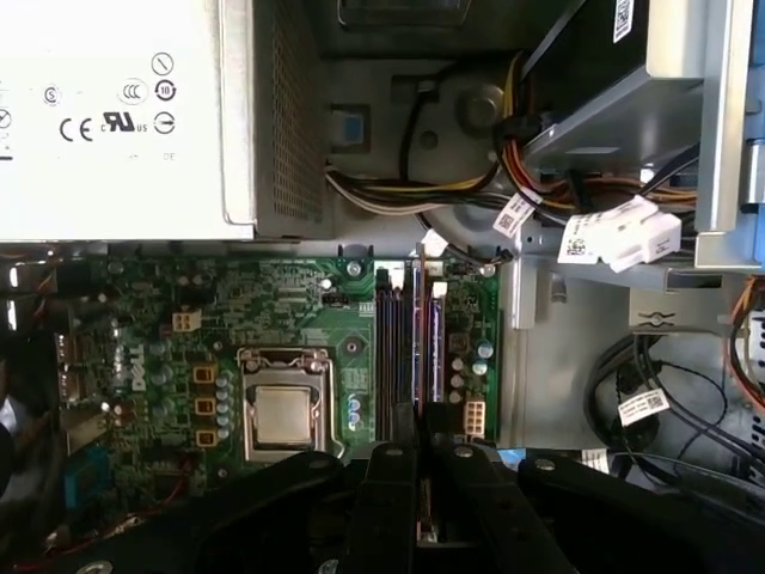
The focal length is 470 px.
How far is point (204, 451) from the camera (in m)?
0.27
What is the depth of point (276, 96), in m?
0.13
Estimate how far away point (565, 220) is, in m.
0.24
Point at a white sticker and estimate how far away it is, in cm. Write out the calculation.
Location: (649, 403)
Edges: (619, 416), (664, 397)
Size in pixels = √((664 − 619)² + (416 − 397)²) = 49 px
Real size ≈ 2.4 cm
Distance from the camera = focal length × real size / size in pixels = 470 × 2.4 / 49 = 23.0 cm
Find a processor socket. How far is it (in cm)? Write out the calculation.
Location: (288, 415)
Edges: (243, 406), (332, 398)
Size in pixels = √((332 − 243)² + (406 − 398)²) = 89 px
Real size ≈ 5.0 cm
Distance from the camera = focal length × real size / size in pixels = 470 × 5.0 / 89 = 26.4 cm
